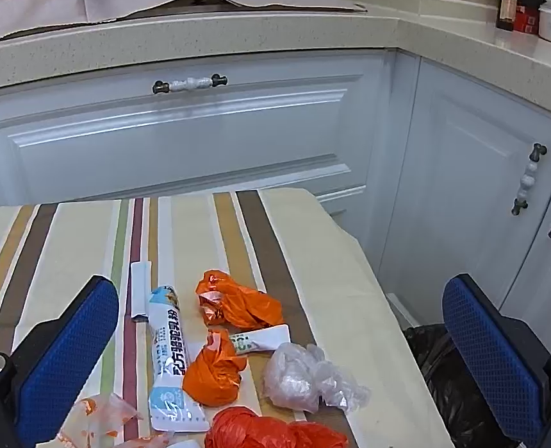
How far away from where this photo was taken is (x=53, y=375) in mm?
78

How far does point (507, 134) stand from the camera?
0.53 meters

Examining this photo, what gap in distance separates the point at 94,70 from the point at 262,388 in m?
0.49

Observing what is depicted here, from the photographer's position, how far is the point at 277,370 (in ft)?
0.94

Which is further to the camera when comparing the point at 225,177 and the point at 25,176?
the point at 225,177

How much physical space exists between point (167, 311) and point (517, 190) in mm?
531

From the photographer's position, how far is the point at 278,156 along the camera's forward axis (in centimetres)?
74.5

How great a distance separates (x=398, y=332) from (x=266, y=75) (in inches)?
18.40

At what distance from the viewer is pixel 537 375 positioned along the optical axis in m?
0.07

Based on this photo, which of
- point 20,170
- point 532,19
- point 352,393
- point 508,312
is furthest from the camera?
point 532,19

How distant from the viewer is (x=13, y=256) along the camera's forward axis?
1.338ft

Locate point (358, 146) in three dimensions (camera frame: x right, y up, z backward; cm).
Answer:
(17.6, 16.3, -81.2)

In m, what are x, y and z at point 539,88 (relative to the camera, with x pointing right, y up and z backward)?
(0.364, 0.173, -0.431)

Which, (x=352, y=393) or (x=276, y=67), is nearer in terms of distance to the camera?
(x=352, y=393)

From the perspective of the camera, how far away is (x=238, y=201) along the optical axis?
52.9 centimetres

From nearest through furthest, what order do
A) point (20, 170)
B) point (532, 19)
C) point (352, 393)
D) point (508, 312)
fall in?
point (352, 393), point (20, 170), point (508, 312), point (532, 19)

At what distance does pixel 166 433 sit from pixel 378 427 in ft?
0.52

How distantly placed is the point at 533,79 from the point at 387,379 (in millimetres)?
434

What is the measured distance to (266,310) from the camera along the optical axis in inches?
13.16

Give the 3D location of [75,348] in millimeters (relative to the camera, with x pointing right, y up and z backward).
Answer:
(-52, -34, -90)

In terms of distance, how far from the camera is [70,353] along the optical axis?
0.09 meters

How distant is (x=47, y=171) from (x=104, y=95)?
0.533 feet

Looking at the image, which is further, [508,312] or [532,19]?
[532,19]
